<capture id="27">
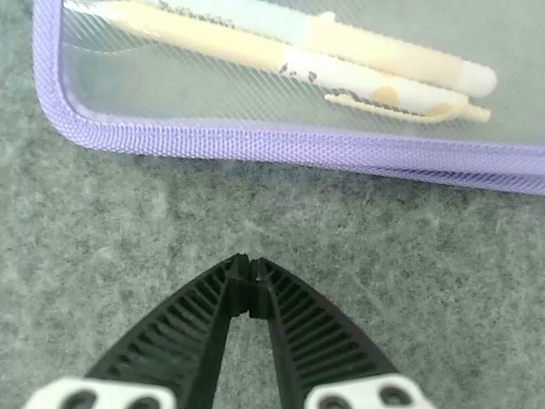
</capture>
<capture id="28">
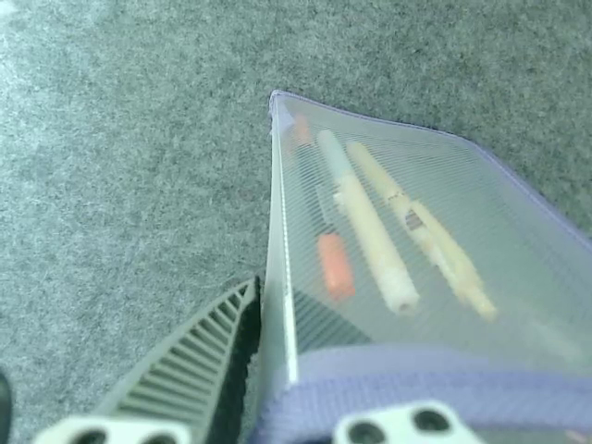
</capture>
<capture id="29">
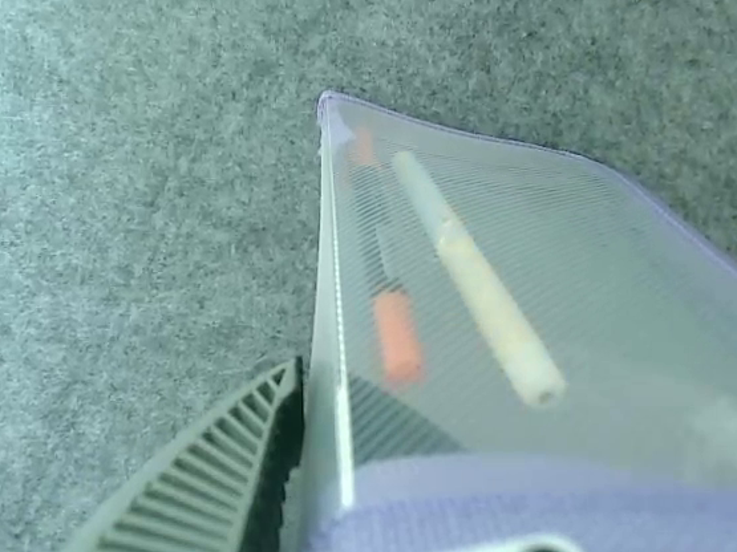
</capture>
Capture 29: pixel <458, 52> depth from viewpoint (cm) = 23
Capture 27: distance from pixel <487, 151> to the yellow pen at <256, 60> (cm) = 9
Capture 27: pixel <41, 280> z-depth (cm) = 14
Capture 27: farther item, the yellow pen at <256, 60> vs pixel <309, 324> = yellow pen at <256, 60>
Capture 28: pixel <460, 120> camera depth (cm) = 24
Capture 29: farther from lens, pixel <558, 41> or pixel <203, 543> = pixel <558, 41>
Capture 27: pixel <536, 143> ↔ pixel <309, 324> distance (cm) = 11
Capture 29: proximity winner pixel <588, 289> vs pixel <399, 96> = pixel <588, 289>
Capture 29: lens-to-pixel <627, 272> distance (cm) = 21
